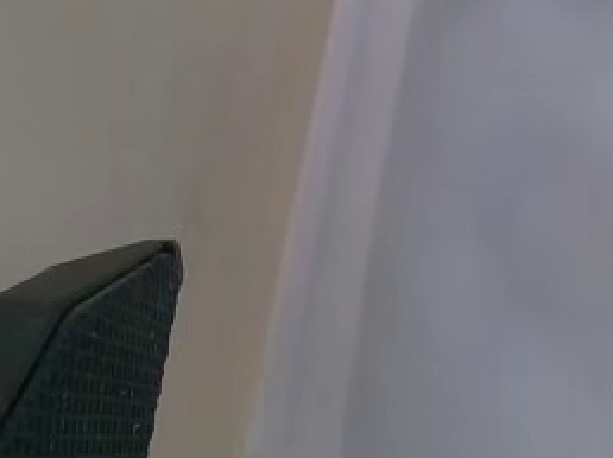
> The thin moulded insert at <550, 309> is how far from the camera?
approx. 16.4 centimeters
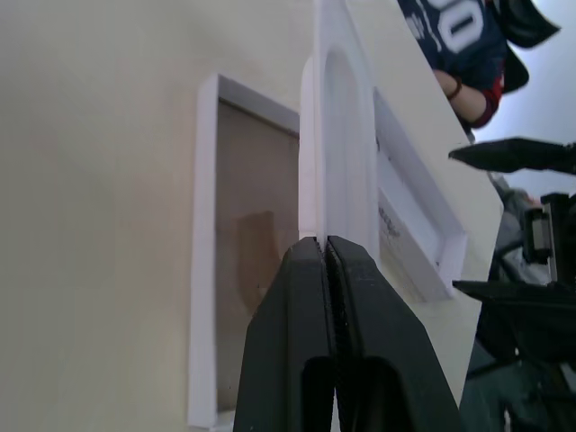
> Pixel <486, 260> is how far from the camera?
approx. 44.1 centimeters
